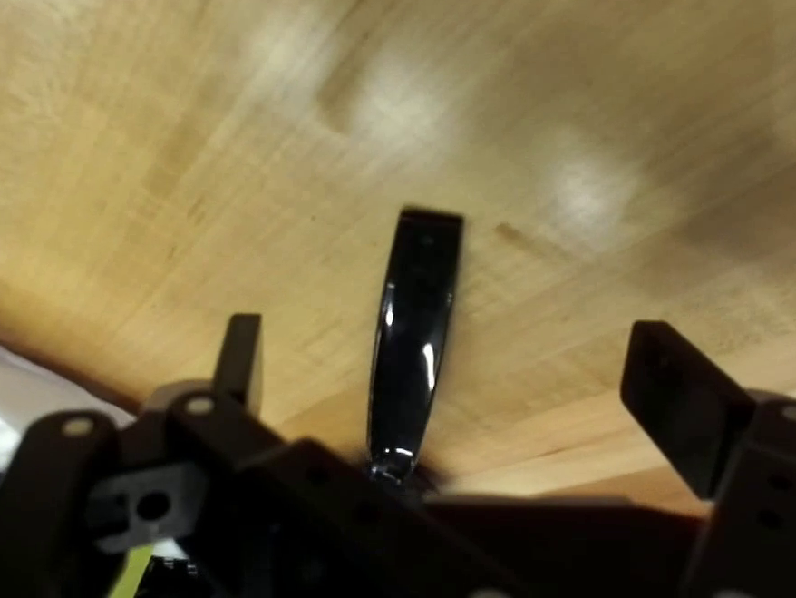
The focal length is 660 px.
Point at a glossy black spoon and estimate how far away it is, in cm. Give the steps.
Location: (415, 336)
Opposite edges: (376, 341), (444, 352)
Apparent span = sqrt((444 - 376)**2 + (352 - 341)**2) = 69 px
Physical span ~ 2.1 cm
Distance from the camera = focal length * physical span / apparent span = 660 * 2.1 / 69 = 20.1 cm
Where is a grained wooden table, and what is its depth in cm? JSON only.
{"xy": [153, 99], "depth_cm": 16.3}
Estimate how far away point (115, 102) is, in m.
0.166
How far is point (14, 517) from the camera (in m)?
0.086
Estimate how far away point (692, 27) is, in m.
0.118
